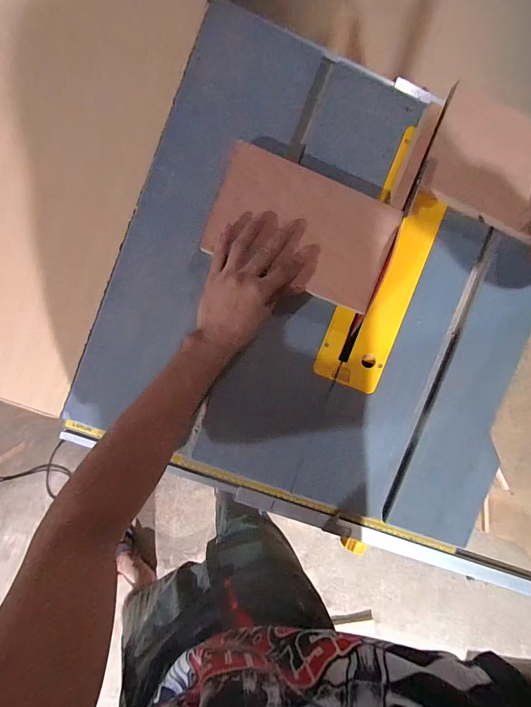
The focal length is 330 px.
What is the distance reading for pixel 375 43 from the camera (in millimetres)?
1204

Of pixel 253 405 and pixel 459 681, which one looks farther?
pixel 253 405

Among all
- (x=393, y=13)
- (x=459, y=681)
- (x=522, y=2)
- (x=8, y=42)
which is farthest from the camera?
(x=522, y=2)

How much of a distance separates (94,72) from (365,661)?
64.9cm

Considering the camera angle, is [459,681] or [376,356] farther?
[376,356]

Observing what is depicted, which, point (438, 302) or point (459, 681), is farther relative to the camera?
point (438, 302)

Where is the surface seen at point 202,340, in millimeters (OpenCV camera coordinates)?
(-75, -15, 390)

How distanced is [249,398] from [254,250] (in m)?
0.196

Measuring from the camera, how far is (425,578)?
1308 millimetres

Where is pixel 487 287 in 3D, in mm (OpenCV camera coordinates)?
(316, -94, 468)

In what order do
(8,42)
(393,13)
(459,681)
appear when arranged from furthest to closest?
(393,13)
(8,42)
(459,681)

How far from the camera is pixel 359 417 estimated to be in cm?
46.6

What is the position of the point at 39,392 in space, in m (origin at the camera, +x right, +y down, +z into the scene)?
(-0.291, 0.050, 0.424)

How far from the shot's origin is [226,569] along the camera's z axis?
60.2cm

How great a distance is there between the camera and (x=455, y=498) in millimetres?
496

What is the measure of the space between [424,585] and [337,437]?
1.273 m

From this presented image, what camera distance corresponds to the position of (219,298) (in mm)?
391

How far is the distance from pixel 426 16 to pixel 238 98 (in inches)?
55.39

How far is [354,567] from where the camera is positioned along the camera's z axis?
1.276 metres

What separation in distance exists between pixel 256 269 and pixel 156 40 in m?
0.308

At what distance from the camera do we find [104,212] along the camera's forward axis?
414 millimetres

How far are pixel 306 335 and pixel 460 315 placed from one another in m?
0.229

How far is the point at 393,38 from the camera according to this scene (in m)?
1.217
